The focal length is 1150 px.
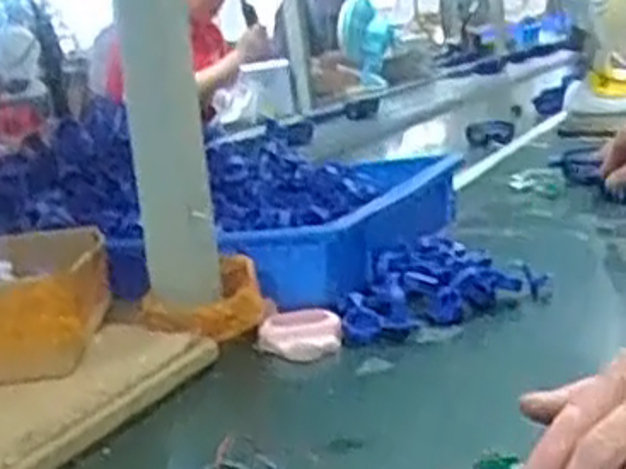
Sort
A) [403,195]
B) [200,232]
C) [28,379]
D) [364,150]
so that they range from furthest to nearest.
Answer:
[364,150]
[403,195]
[200,232]
[28,379]

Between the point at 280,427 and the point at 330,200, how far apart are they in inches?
17.00

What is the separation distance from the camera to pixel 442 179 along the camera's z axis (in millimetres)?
1122

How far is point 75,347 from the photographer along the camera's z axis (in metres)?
0.76

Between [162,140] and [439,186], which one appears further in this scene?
[439,186]

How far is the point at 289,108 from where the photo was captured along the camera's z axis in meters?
2.47

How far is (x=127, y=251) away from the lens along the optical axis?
0.94 metres

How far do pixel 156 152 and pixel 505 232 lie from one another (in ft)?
1.47

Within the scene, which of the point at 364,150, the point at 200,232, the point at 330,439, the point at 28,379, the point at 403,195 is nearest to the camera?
the point at 330,439

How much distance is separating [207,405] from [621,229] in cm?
56.5

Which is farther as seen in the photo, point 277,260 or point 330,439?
point 277,260

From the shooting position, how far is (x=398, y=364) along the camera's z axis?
2.620ft

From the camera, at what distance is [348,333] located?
0.85 metres

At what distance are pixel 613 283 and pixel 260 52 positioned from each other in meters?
1.71

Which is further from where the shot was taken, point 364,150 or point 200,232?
point 364,150

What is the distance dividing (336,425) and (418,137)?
1.87 metres

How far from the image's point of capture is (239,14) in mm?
2539

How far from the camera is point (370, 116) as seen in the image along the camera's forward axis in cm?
243.1

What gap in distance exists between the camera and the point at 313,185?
1.12 meters

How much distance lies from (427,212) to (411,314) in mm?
258

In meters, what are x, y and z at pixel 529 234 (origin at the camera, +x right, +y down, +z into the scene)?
(0.219, 0.000, 1.147)

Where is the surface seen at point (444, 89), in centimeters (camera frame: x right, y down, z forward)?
(34.0, -37.5, 294.9)

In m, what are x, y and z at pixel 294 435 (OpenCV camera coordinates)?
(-0.011, 0.121, 0.694)
